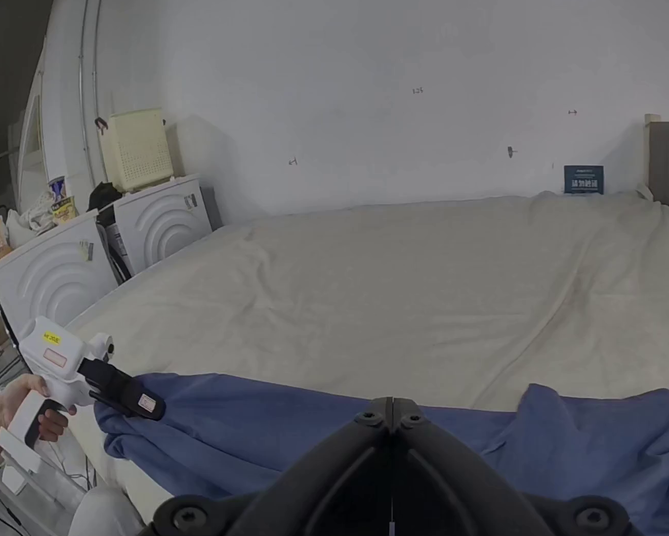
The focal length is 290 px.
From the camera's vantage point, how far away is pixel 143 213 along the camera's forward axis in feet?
4.066

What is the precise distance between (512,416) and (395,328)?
0.210m

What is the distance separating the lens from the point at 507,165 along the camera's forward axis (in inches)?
37.45

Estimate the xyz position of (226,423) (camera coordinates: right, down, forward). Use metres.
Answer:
(-0.118, 0.157, 0.264)

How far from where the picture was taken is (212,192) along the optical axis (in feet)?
5.659

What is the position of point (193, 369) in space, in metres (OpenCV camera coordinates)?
(-0.226, 0.154, 0.411)

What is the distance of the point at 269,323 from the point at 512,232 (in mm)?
564

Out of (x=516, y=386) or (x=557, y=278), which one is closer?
(x=516, y=386)

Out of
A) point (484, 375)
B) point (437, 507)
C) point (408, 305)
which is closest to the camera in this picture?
point (437, 507)

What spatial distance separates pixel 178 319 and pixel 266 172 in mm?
1079

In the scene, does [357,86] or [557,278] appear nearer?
[557,278]

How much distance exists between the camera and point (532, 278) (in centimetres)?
39.6

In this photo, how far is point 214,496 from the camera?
18.8cm

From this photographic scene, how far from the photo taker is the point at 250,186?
5.129ft

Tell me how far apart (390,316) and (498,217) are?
0.512 m

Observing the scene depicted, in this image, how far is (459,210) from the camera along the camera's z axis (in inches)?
34.05

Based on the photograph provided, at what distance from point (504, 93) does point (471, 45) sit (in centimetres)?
23.4

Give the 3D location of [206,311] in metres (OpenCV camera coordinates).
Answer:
(-0.277, 0.089, 0.590)

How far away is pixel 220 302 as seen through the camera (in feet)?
2.000

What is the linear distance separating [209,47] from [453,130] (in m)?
1.467

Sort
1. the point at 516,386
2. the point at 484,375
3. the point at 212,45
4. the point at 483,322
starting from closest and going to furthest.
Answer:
1. the point at 516,386
2. the point at 484,375
3. the point at 483,322
4. the point at 212,45

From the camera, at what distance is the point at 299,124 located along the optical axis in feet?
4.201

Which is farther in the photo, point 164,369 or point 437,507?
point 164,369
